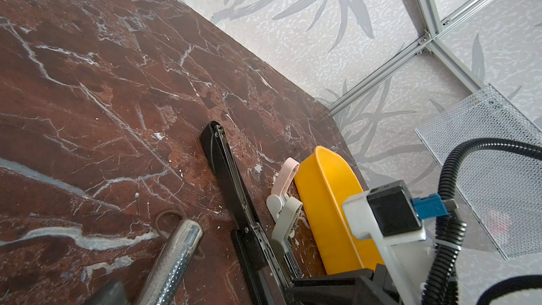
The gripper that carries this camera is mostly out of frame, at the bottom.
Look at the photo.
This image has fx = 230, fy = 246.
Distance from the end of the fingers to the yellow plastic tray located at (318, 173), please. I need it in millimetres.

331

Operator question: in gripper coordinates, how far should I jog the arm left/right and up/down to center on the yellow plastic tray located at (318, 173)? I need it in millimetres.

141 right; 110 down

